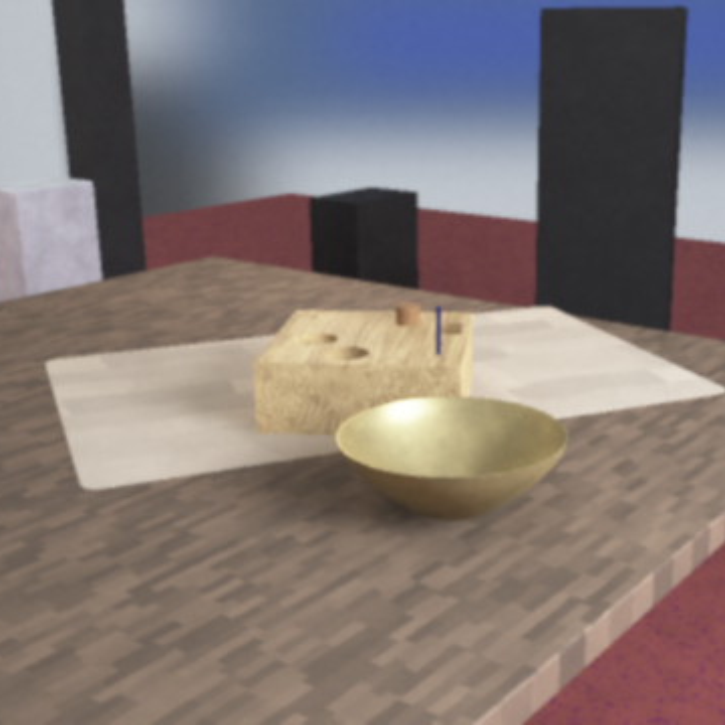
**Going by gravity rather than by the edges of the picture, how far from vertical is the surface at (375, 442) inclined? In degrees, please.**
Roughly 42°

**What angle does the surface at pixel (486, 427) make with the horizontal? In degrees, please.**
Roughly 49°

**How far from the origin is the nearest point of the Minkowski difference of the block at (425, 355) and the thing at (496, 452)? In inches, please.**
Roughly 2.4 inches

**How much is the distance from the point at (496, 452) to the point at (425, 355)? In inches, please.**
Roughly 6.3 inches

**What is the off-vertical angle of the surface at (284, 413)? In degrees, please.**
Roughly 0°

